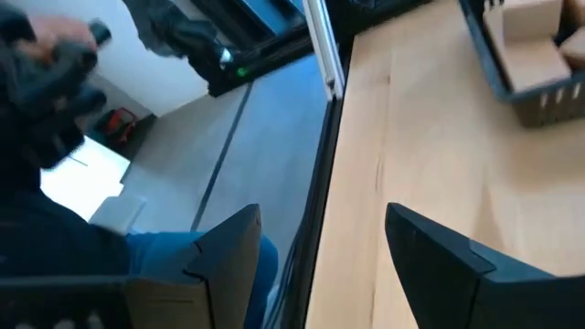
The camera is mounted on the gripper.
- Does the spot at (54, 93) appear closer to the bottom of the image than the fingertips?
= no
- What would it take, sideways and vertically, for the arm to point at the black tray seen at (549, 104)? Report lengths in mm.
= right 132, up 29
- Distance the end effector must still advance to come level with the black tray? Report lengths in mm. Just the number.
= 73
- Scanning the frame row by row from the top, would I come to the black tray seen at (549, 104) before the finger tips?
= yes
